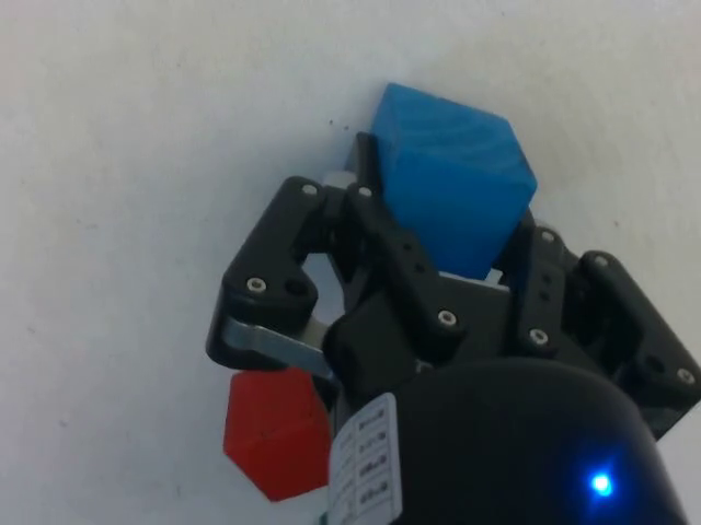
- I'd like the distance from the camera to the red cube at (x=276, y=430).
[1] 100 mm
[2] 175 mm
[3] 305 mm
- [3]
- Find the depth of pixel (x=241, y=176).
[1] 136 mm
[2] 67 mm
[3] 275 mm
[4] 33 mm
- [3]
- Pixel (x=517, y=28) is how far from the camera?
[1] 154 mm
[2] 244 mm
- [2]
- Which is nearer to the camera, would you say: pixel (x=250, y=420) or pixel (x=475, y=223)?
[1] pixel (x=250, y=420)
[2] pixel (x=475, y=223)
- [2]
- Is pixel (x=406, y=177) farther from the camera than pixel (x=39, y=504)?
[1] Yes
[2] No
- [2]
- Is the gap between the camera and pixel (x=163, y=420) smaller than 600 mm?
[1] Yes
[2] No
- [1]
